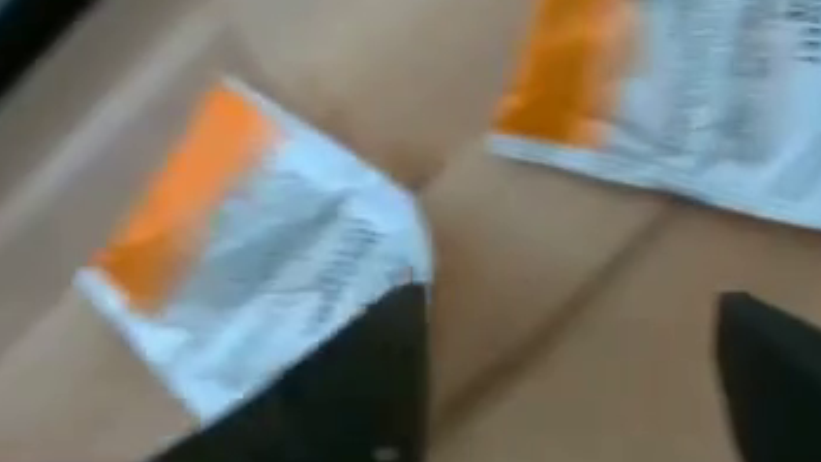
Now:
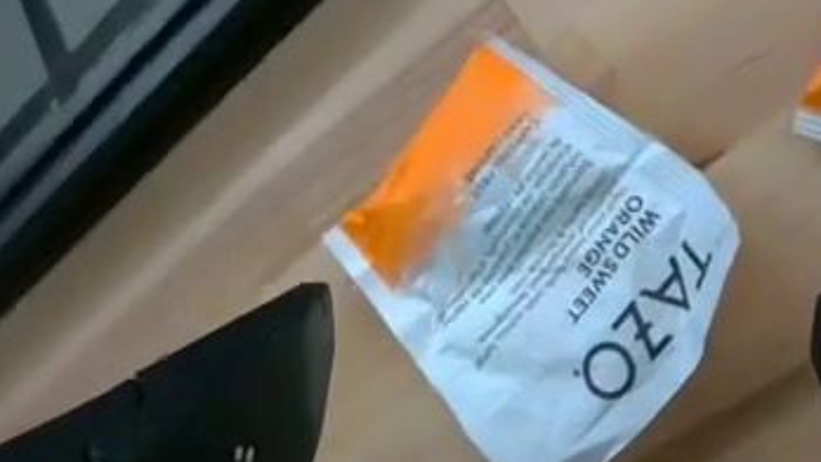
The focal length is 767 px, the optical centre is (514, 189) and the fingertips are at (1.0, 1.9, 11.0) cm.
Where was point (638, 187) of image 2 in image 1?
[362, 210]
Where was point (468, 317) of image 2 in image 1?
[221, 341]
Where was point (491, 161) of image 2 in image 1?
[232, 195]
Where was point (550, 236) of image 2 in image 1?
[290, 261]
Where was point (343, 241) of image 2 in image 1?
[98, 279]
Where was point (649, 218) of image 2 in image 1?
[372, 237]
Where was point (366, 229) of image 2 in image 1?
[120, 267]
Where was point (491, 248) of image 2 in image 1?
[238, 276]
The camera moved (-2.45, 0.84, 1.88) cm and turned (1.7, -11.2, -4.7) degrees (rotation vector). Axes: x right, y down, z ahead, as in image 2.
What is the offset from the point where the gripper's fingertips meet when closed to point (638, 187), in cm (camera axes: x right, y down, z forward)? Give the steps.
Same point in image 1: (362, 210)
Lens distortion: small
Corrected for the turn = (362, 210) rotated by (-1.7, 11.2, 4.7) degrees = (512, 226)
Shift in x = 512 − 638 = -126 px
Pixels from centre = 512 − 514 = -2 px
Depth = (focal length × move right − pixels from centre × move ahead) ÷ shift = (767 × (-2.45) − (-2) × 1.88) ÷ (-126) = (-1879.15 − (-3.76)) ÷ (-126) = -1875.39 ÷ (-126) = 14.9 cm
Right of the camera = (x − centre x) × depth ÷ focal length = (638 − 514) × 14.9 ÷ 767 = 2.4 cm
Down from the camera = (y − centre y) × depth ÷ focal length = (187 − 189) × 14.9 ÷ 767 = 0.0 cm
From the fingertips = (right, down, depth) − fingertips = (2.4, 0.0, 14.9) − (1.0, 1.9, 11.0) = (1.4, -1.9, 3.9) cm
Is that point where the fingertips would close? no
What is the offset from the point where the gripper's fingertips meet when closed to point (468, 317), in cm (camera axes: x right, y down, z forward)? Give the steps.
Same point in image 1: (221, 341)
Lens distortion: small
Corrected for the turn = (221, 341) rotated by (-1.7, 11.2, 4.7) degrees = (370, 339)
Shift in x = 370 − 468 = -98 px
Pixels from centre = 370 − 514 = -144 px
Depth = (focal length × move right − pixels from centre × move ahead) ÷ shift = (767 × (-2.45) − (-144) × 1.88) ÷ (-98) = (-1879.15 − (-270.72)) ÷ (-98) = -1608.43 ÷ (-98) = 16.4 cm
Right of the camera = (x − centre x) × depth ÷ focal length = (468 − 514) × 16.4 ÷ 767 = -1.0 cm
Down from the camera = (y − centre y) × depth ÷ focal length = (317 − 189) × 16.4 ÷ 767 = 2.7 cm
From the fingertips = (right, down, depth) − fingertips = (-1.0, 2.7, 16.4) − (1.0, 1.9, 11.0) = (-2.0, 0.8, 5.4) cm
Is that point where the fingertips would close? no
